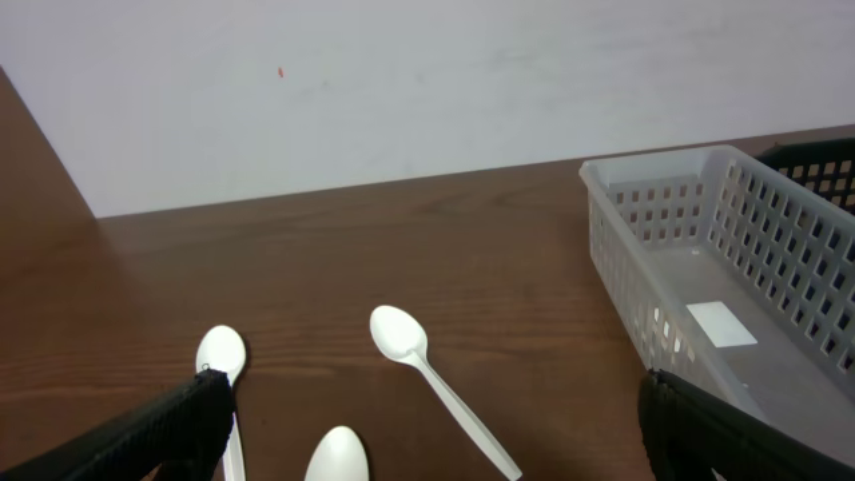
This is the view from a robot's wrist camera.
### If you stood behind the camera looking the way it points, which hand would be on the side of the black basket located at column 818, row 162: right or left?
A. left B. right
B

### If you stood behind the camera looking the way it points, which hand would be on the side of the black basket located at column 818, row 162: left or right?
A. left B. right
B

